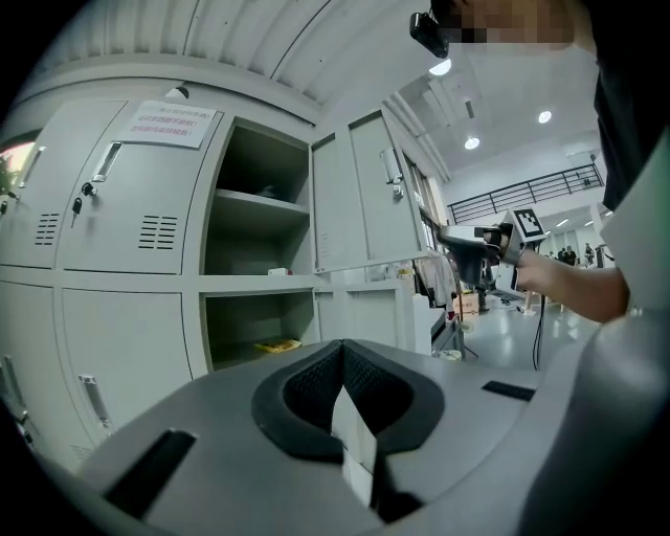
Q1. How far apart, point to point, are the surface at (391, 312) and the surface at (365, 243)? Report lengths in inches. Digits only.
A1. 6.6

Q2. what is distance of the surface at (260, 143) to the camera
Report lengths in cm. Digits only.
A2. 38.6

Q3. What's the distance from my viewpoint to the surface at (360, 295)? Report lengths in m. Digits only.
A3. 0.245

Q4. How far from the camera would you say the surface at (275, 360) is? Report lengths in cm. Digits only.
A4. 7.5

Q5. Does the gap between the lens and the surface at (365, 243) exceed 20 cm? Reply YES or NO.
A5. YES

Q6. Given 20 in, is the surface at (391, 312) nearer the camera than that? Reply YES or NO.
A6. YES

